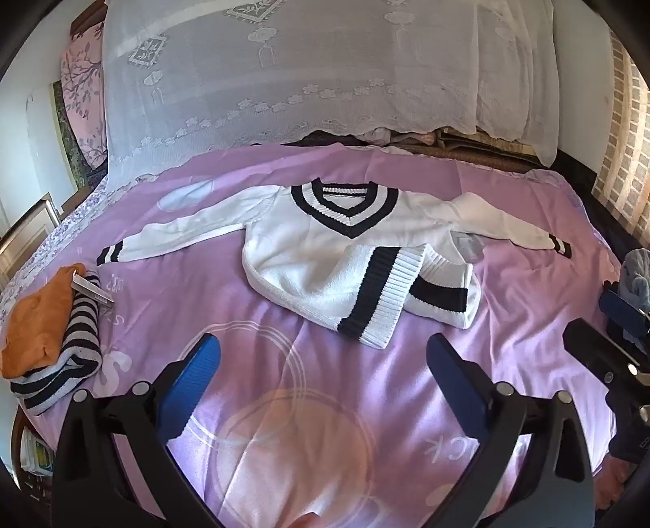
Q: Please determine whether the spot at (375, 477) is closer to the camera than the small white sweater at pixel (321, 252).
(A) Yes (B) No
A: (A)
Q: Could you estimate how far the purple bedspread at pixel (284, 406) is from the camera?
(A) 20.5 centimetres (B) 69.3 centimetres (C) 127.4 centimetres (D) 37.6 centimetres
A: (A)
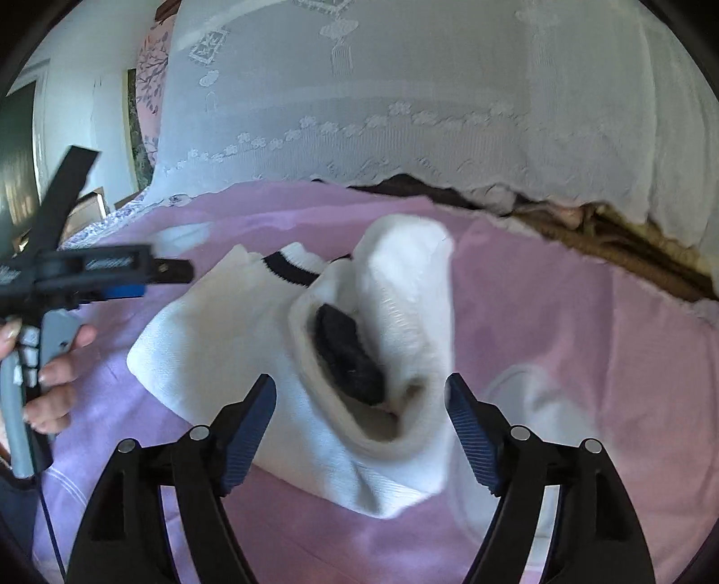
Q: Please determine whether the spot at (256, 251) is closer to the camera than the sweater at pixel (216, 342).
(A) Yes (B) No
A: (B)
Q: Could you estimate how far the spot at (385, 518) is from the camera?
(A) 7.4 centimetres (B) 12.2 centimetres
A: (B)
